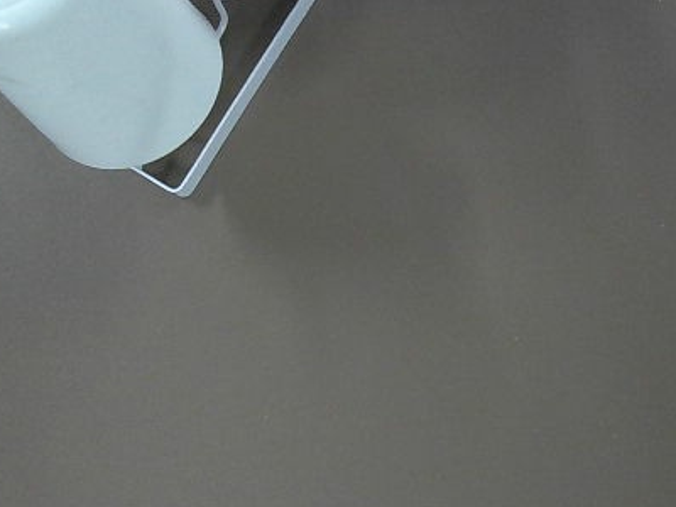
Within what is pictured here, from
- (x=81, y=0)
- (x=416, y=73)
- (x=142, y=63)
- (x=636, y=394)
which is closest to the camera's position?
(x=81, y=0)

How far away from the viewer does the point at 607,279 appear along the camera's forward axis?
35.7 cm

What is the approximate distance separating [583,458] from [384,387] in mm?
96

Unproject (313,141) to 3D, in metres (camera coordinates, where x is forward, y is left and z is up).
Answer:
(0.383, 0.012, 0.055)

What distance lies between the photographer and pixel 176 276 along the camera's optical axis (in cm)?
38.5

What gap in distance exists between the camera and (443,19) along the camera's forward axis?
0.380 metres

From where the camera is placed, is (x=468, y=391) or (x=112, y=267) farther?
(x=112, y=267)

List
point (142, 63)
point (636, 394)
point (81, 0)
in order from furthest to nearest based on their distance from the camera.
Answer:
point (636, 394)
point (142, 63)
point (81, 0)

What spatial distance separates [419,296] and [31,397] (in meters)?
0.194

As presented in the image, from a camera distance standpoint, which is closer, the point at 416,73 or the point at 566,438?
the point at 566,438

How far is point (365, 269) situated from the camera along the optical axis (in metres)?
0.373

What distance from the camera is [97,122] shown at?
0.892 ft

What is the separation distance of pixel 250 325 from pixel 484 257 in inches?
4.53

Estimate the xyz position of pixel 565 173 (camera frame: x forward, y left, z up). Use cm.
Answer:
(36.4, -10.7, 3.8)

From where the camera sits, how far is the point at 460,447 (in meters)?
0.359

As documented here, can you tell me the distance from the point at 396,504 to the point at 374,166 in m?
0.158

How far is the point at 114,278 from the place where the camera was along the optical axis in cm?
39.0

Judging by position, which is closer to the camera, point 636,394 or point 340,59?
point 636,394

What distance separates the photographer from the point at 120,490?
0.379 metres

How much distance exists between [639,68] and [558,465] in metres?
0.189

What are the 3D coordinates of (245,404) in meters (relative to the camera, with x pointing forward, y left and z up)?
(0.375, 0.043, -0.071)

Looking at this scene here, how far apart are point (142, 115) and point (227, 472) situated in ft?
0.583

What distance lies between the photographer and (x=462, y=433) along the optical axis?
359mm
